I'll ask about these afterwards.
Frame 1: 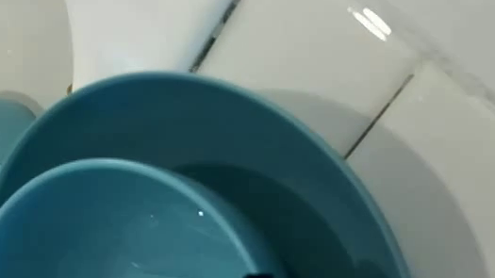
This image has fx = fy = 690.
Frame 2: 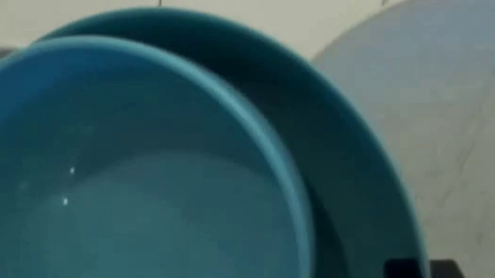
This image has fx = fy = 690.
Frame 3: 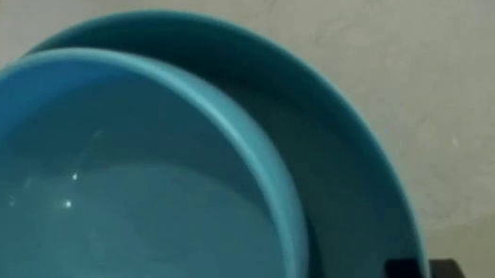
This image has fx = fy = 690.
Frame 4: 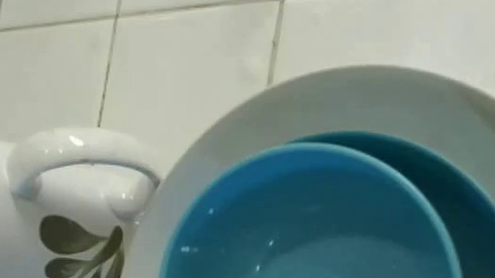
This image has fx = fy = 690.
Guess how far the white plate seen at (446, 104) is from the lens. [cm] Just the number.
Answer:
23.9
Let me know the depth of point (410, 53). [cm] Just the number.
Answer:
28.7
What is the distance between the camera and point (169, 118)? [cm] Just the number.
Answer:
35.8
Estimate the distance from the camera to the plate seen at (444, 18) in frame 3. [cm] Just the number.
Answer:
20.1
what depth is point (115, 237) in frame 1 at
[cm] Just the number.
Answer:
20.3
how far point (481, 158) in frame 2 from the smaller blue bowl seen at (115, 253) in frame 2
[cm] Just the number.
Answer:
13.9
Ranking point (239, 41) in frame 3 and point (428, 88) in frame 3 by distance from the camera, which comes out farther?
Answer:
point (428, 88) in frame 3
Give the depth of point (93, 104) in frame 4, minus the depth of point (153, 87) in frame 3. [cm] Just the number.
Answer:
22.0
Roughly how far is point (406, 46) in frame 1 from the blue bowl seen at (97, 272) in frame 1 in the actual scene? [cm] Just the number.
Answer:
11.2
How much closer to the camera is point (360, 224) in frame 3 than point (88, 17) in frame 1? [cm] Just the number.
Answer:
7.6
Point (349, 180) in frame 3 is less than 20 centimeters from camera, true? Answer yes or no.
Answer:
Yes.
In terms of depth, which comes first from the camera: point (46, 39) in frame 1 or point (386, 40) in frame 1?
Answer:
point (386, 40) in frame 1
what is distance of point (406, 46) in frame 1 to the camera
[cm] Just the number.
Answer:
19.8
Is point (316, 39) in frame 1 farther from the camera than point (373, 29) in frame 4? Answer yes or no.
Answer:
No.
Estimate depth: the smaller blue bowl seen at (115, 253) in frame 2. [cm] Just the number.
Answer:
19.1
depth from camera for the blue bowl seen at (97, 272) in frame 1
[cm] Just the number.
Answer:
20.8
